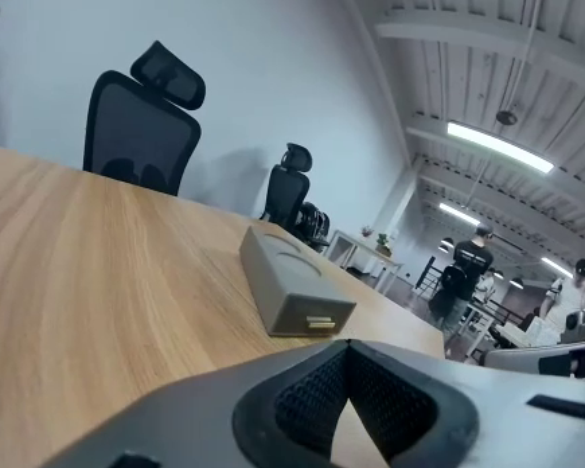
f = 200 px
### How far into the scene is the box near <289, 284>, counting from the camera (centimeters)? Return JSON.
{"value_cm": 24}

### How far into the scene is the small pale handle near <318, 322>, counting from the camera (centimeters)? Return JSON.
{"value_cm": 24}

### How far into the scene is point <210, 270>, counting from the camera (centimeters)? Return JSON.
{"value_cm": 32}

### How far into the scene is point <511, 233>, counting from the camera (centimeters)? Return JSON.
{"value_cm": 315}

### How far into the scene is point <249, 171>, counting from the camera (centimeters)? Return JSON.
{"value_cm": 159}

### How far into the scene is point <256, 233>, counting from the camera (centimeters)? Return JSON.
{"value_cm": 40}

